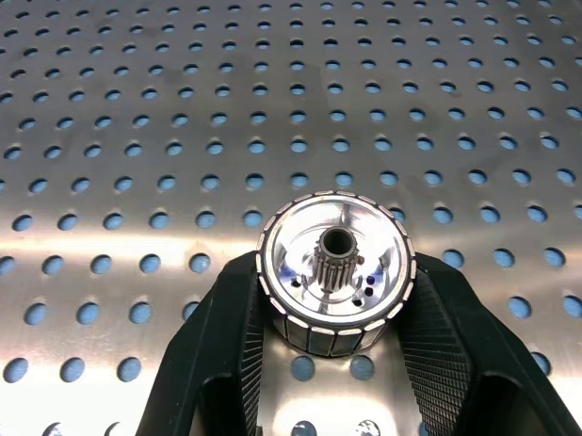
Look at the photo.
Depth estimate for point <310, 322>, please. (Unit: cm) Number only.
8.3
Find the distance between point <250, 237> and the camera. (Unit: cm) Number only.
12.4
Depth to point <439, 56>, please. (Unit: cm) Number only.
17.5
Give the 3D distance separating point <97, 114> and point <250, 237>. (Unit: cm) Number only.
9.0
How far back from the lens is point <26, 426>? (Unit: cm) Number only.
9.2
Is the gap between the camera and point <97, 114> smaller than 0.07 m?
No.
